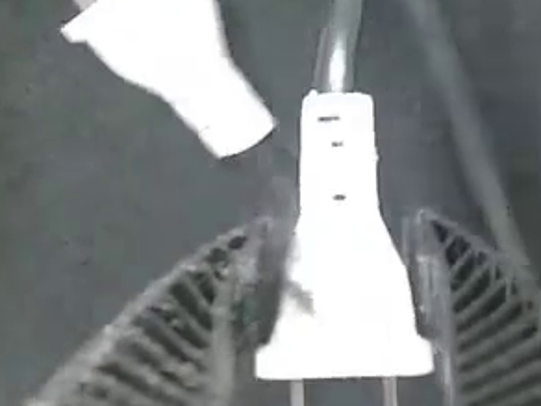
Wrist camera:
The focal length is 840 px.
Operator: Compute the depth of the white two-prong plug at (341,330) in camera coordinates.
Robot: Approx. 11.5 cm
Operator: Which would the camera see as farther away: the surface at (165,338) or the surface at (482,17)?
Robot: The surface at (482,17)
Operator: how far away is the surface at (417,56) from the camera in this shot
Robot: Approx. 16.6 cm
